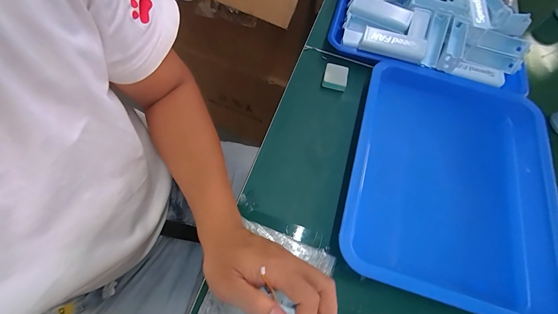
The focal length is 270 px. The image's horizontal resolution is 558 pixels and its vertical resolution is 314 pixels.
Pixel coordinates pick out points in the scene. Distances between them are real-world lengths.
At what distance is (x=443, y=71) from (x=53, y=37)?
49.8 cm

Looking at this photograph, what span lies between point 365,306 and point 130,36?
38.2 cm

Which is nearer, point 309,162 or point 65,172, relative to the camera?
point 65,172

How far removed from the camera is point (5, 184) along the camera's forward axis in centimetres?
20.3

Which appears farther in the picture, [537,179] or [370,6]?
[370,6]

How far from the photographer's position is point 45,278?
0.259 meters

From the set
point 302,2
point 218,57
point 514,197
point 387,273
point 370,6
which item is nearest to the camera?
point 387,273

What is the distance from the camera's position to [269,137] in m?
0.416

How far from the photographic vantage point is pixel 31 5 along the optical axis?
0.580ft

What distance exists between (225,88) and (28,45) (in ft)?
2.763

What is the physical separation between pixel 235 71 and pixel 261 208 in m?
0.677

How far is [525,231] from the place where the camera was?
1.238 ft

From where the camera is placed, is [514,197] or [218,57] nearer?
[514,197]

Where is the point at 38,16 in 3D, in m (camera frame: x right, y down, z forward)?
(-0.161, -0.094, 0.181)

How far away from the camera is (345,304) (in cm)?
30.9

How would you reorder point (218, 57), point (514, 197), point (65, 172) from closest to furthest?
point (65, 172) → point (514, 197) → point (218, 57)

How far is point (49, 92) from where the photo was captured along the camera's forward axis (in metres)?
0.200

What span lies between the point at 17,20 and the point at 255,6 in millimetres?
437

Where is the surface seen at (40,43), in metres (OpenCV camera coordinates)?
(-0.164, -0.078, 0.186)

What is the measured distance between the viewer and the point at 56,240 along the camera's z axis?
265mm

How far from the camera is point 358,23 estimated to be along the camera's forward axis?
0.479m

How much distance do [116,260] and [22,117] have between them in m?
0.205

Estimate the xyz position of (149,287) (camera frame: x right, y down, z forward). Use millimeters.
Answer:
(-206, 208, 430)
